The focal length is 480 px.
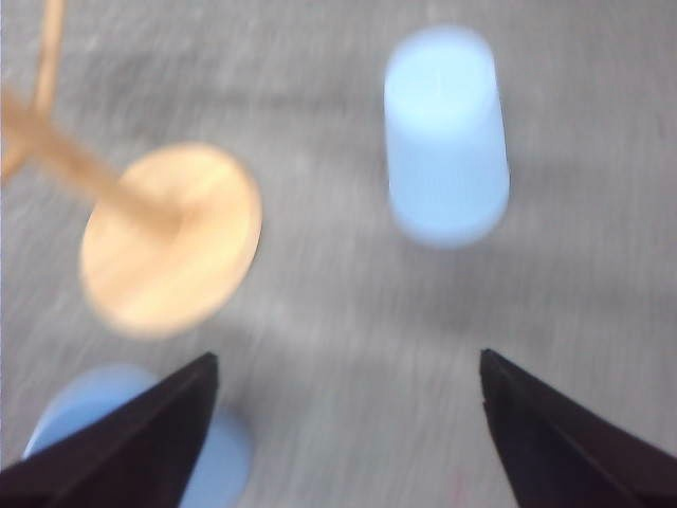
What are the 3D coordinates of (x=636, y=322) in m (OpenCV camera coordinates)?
(0.171, 0.041, 0.285)

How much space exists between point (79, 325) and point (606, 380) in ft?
1.216

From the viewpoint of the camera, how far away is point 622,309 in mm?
290

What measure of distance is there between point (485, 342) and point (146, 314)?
0.239 metres

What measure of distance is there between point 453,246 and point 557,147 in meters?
0.101

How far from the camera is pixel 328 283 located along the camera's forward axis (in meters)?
0.339

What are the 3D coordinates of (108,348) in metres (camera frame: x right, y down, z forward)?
(-0.179, 0.072, 0.360)

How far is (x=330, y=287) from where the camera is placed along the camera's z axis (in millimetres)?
337

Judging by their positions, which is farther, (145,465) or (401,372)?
(401,372)

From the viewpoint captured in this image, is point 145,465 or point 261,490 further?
point 261,490

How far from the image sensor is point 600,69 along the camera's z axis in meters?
0.349

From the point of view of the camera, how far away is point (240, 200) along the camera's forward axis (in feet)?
1.202

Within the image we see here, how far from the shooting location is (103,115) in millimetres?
450

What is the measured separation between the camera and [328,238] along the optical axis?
351 mm

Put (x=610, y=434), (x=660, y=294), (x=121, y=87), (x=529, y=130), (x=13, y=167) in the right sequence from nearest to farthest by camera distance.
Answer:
(x=610, y=434) → (x=13, y=167) → (x=660, y=294) → (x=529, y=130) → (x=121, y=87)

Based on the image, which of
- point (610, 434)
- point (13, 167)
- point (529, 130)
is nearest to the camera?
point (610, 434)

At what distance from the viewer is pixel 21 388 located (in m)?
0.365

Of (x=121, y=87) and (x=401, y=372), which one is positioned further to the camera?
(x=121, y=87)

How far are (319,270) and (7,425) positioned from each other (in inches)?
10.30

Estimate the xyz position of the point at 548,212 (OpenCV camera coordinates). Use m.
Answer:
(0.134, -0.027, 0.321)

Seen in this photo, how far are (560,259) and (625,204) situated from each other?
2.20 inches

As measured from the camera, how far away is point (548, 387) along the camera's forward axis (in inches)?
4.00

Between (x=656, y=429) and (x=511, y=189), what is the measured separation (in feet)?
0.546
